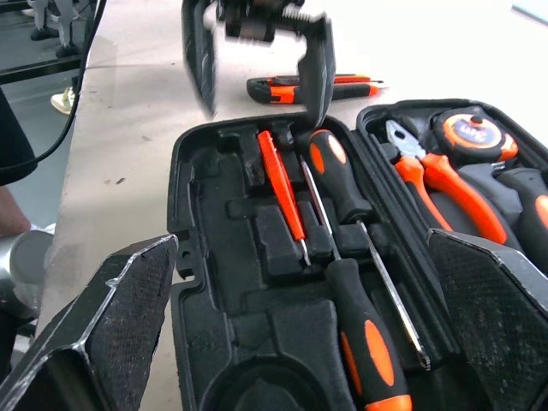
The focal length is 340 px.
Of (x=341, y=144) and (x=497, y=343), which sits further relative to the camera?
(x=341, y=144)

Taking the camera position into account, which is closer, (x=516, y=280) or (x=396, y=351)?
(x=516, y=280)

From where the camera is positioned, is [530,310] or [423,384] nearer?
[530,310]

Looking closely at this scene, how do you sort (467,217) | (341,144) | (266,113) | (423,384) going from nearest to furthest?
1. (423,384)
2. (467,217)
3. (341,144)
4. (266,113)

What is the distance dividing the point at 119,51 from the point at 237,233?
310 millimetres

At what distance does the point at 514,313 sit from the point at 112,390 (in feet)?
0.253

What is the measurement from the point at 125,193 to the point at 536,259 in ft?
0.887

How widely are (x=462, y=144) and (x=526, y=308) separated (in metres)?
0.226

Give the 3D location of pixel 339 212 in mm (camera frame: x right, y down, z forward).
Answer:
(46, 5, 223)

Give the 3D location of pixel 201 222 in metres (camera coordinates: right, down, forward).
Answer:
(-0.045, 0.011, 0.227)

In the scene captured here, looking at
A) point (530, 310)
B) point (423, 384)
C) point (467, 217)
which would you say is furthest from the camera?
point (467, 217)

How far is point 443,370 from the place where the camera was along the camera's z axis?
6.31 inches

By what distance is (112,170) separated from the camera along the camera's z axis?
26.9 centimetres

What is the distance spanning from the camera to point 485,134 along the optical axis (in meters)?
0.260

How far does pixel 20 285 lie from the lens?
1.058ft

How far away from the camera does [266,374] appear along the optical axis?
15.9cm

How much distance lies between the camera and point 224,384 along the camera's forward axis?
0.509ft

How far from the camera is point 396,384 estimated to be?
153 mm

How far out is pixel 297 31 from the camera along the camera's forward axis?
0.248 m

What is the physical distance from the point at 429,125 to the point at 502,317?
24.5 cm

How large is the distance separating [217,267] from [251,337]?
0.052 meters

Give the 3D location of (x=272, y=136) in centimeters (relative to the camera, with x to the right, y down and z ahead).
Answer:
(0.3, -5.5, 26.9)

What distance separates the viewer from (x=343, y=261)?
0.638ft
